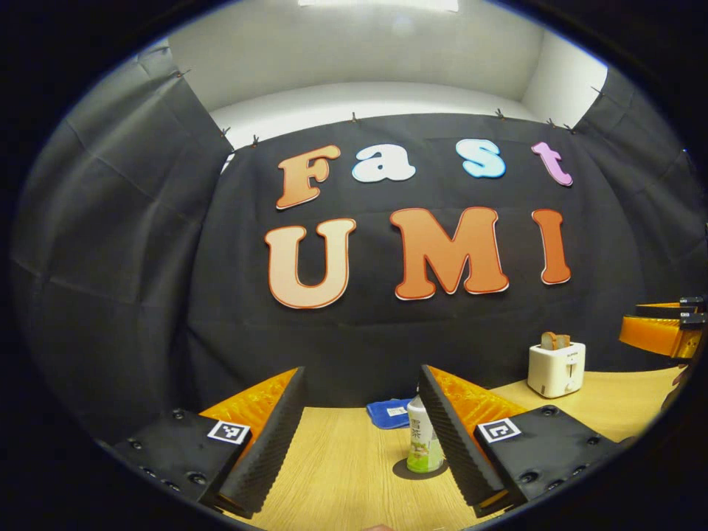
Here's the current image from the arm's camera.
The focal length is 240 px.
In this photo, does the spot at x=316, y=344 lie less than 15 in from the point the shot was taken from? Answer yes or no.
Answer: no
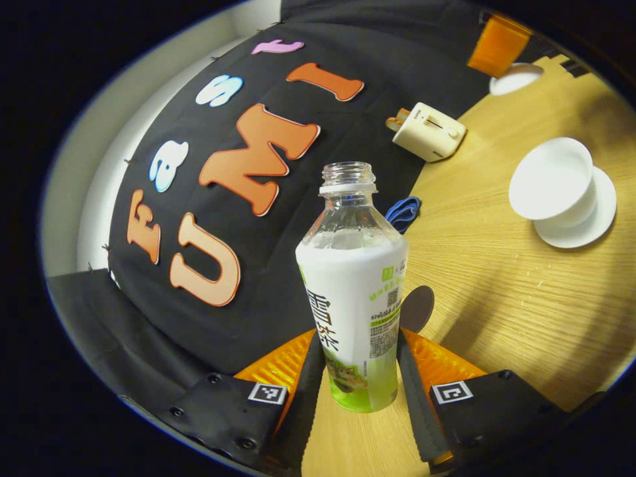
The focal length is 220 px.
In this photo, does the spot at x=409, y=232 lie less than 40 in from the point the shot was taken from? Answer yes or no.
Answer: yes
